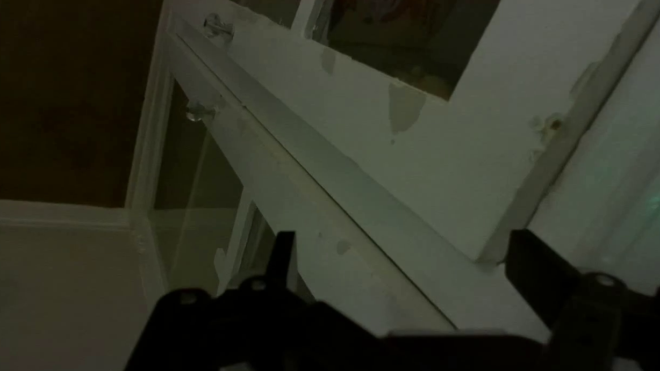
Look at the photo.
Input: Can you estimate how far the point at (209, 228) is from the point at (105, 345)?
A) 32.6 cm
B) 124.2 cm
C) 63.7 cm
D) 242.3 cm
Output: A
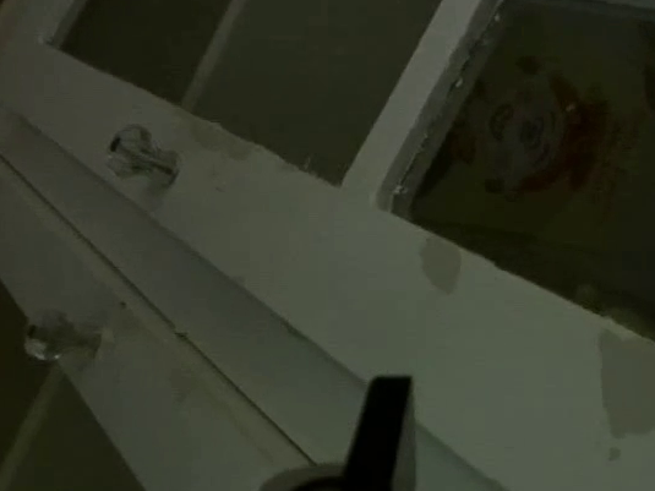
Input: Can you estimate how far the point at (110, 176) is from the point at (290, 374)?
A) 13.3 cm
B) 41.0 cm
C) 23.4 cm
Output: C
